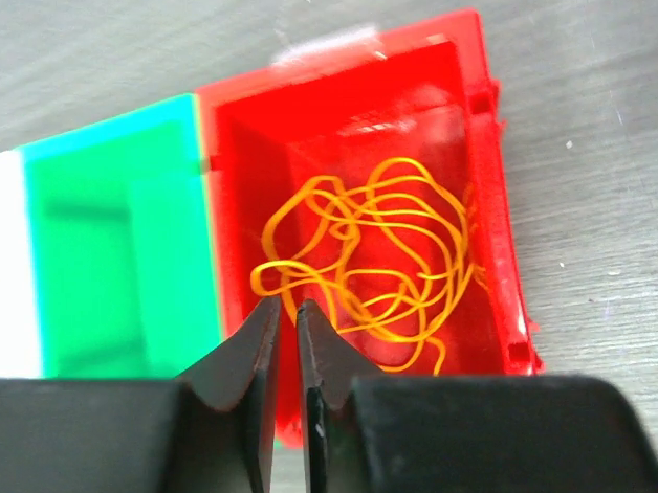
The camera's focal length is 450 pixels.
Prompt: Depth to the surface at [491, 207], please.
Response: That's 16.4 centimetres.

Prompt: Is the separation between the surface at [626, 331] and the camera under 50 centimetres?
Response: yes

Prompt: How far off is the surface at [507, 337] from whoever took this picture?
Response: Somewhere near 16.2 centimetres.

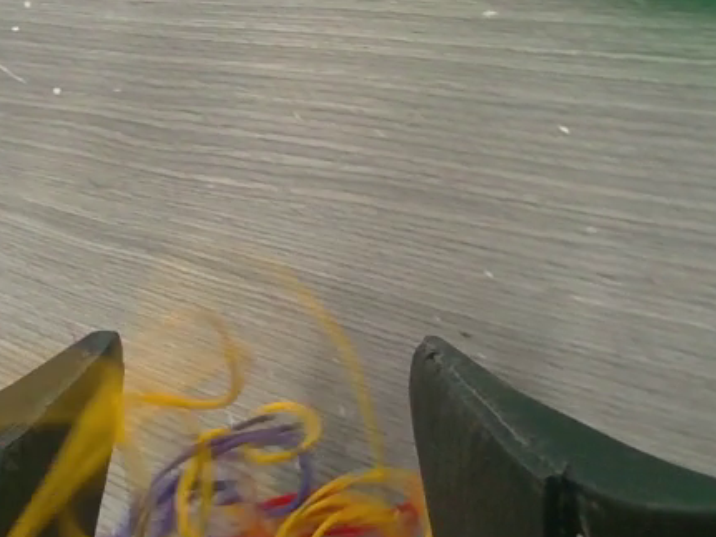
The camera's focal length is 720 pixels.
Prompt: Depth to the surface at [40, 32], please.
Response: That's 33.9 centimetres.

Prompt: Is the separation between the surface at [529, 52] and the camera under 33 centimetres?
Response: yes

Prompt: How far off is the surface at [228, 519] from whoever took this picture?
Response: Somewhere near 23.4 centimetres.

